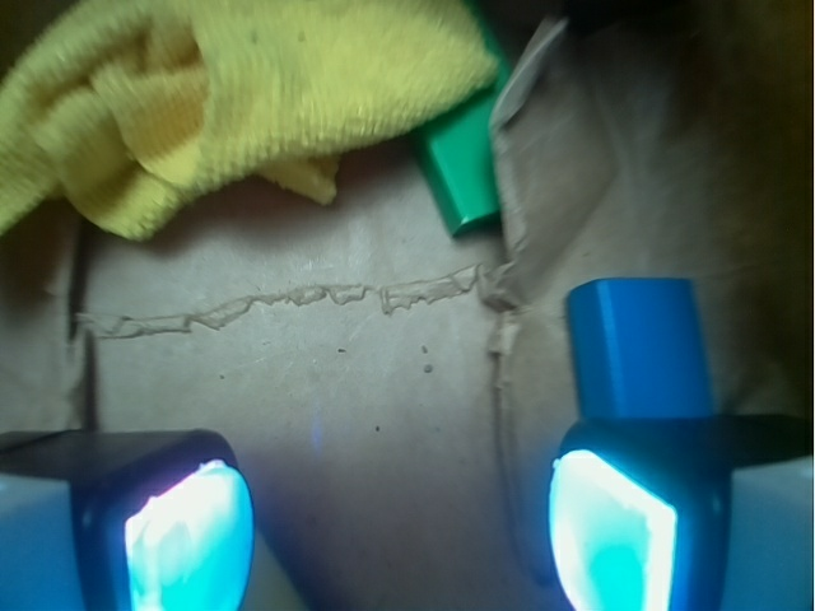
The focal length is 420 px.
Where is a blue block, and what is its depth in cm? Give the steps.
Pixel: (638, 344)
Edges: (573, 357), (702, 341)
Apparent span = √((702 − 573)² + (357 − 341)²) = 130 px
True span ≈ 3.2 cm
Depth = focal length × true span ÷ apparent span = 420 × 3.2 ÷ 130 = 10.3 cm
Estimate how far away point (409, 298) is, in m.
0.114
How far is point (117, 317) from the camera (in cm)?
10.5
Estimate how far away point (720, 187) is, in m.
0.110
